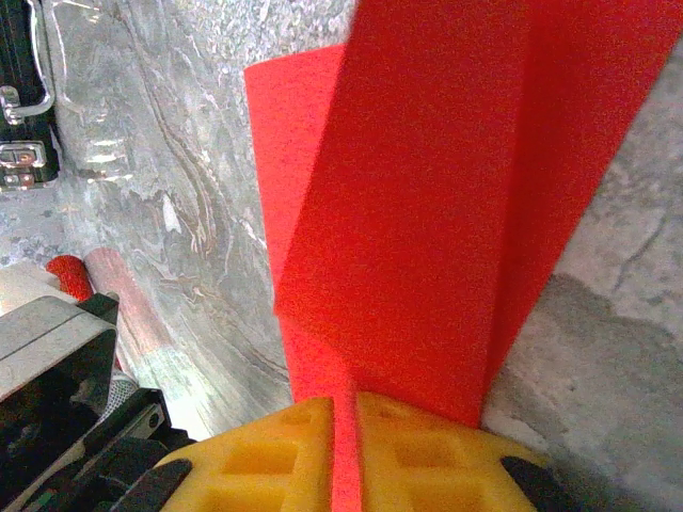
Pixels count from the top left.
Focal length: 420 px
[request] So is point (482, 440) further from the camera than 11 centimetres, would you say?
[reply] Nope.
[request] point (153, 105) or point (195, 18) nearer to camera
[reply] point (195, 18)
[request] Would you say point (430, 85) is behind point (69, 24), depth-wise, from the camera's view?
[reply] Nope.
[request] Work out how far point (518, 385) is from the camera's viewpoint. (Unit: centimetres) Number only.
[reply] 6.5
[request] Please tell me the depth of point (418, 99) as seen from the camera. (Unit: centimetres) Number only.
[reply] 6.6
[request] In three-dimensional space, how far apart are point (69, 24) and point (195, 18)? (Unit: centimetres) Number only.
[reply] 20.1
